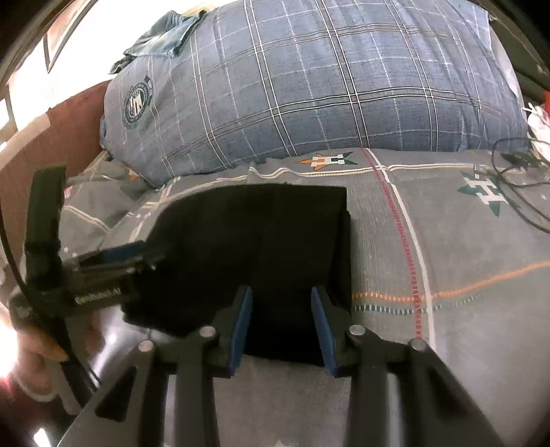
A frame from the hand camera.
Estimate the real-world distance between point (157, 328) and point (226, 398). Report lengths in inches. No need to be exact. Tell me briefly.
Close to 3 inches.
Is it point (262, 170) or point (356, 315) that's farther from the camera? Answer in a sentence.
Point (262, 170) is further.
Which one is more distant from the lens: point (226, 398) or point (157, 328)? Answer in a sentence.
The more distant is point (157, 328).
Range to point (118, 330)? Report lengths in inches. No need to be exact. Tell me briefly.
Close to 7 inches.
Hey, which is nearer the camera, point (140, 131) or point (421, 86)? Answer in a sentence.
That would be point (421, 86).
Not the pixel distance, the real one: how far is point (356, 315) from point (140, 131)? Report lengths in inches. No need to be exact. Answer in a sentence.
I get 26 inches.
